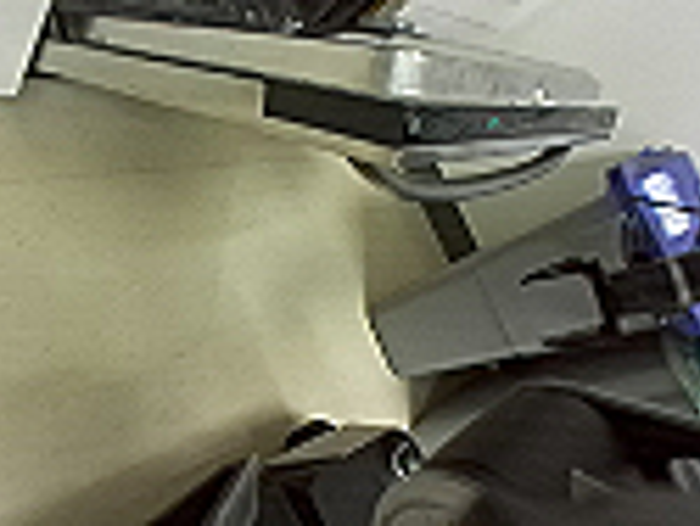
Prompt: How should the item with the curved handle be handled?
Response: Hold it by the curved handle and move it slowly, without knocking its edges.

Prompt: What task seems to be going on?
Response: The camera seems to be moving around equipment over a pale surface, but the exact task isn't clear.

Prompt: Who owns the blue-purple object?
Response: Can't tell from the photo.

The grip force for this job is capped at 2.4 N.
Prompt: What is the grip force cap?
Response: 2.4 N

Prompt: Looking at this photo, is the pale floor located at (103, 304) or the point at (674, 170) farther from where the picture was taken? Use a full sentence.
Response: Of the pale floor located at (103, 304) and the point at (674, 170), the one with the larger depth is the point at (674, 170).

